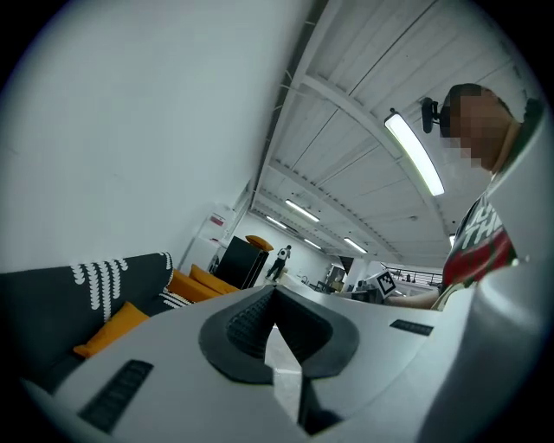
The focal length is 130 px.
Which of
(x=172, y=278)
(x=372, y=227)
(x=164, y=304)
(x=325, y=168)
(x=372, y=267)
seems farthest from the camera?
(x=372, y=267)

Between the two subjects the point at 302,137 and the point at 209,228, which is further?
the point at 302,137

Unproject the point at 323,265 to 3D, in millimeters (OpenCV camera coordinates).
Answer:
(1930, 1739, 4915)

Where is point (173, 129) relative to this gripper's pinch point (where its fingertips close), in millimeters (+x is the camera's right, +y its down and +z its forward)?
(-450, -458, 301)

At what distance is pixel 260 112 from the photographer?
1138 millimetres

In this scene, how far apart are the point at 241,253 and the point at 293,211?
123.02 inches

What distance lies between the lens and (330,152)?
1794mm

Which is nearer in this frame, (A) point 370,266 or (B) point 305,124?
(B) point 305,124

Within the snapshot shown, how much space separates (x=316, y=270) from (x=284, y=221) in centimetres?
232.6

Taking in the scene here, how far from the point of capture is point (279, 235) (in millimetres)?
4697

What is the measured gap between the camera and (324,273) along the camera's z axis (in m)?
4.881

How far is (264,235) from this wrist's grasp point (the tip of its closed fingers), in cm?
453.0

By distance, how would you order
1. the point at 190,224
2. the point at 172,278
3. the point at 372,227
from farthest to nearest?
the point at 372,227
the point at 190,224
the point at 172,278

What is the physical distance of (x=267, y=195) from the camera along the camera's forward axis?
13.591 ft

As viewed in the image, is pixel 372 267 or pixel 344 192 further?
pixel 372 267

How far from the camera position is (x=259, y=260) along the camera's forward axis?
1532 millimetres

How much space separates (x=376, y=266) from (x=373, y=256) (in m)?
0.806

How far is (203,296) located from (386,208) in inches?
124.10

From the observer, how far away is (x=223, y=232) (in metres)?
1.413

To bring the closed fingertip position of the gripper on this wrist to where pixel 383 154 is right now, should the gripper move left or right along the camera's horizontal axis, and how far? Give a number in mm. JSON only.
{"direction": "right", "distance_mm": 1410}

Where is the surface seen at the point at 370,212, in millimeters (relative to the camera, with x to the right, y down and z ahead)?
(2107, -211, 2527)

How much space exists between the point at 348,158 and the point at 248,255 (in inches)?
76.57

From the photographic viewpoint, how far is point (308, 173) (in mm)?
2498

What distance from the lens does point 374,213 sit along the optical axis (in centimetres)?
245.6

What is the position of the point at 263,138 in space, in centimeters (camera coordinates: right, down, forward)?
(-17.9, -131.3, 183.2)

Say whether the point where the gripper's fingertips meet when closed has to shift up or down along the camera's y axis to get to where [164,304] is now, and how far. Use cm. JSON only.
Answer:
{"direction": "down", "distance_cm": 48.7}

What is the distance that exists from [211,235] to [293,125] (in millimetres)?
1867
